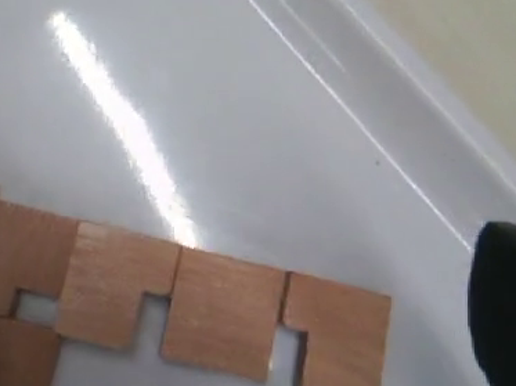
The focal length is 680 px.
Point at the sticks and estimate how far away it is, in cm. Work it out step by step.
Position in the image: (194, 307)
Edges: (211, 370), (236, 260)
Apparent size = √((236 − 211)² + (370 − 260)²) = 113 px
Physical size ≈ 2.5 cm
Distance from the camera = focal length × physical size / apparent size = 680 × 2.5 / 113 = 15.0 cm
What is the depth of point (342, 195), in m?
0.173
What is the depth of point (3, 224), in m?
0.164
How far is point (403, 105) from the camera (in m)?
0.175
